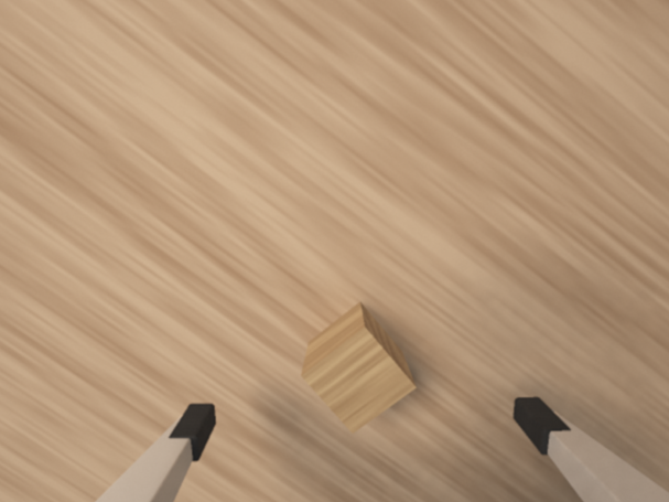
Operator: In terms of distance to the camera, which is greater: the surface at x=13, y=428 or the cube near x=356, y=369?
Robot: The surface at x=13, y=428.
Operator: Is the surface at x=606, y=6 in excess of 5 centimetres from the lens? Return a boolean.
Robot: True
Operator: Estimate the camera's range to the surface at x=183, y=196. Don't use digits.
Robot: Thirteen centimetres.
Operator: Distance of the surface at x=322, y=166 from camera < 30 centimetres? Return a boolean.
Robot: True
